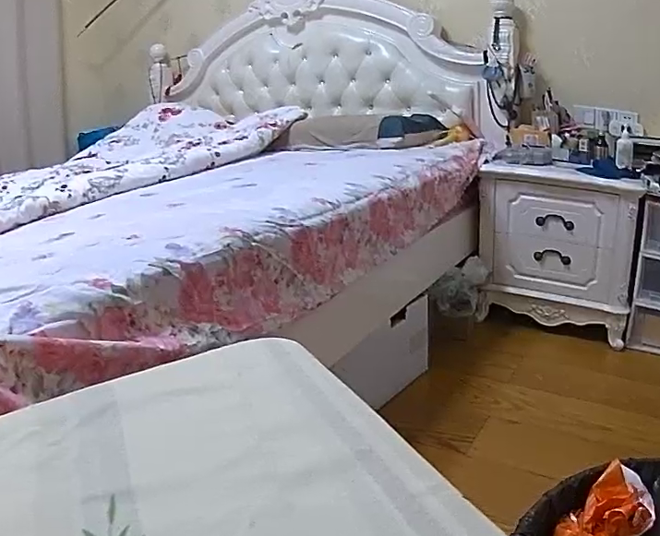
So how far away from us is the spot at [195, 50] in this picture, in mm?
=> About 2751 millimeters from the camera.
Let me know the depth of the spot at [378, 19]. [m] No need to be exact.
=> Roughly 2.22 meters.
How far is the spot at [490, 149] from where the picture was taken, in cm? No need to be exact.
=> The camera is 192 centimeters from the spot at [490, 149].
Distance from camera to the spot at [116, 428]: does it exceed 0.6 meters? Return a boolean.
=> false
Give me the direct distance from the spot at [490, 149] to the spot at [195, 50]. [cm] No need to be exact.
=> Roughly 166 centimeters.
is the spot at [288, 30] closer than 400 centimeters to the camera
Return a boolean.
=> true
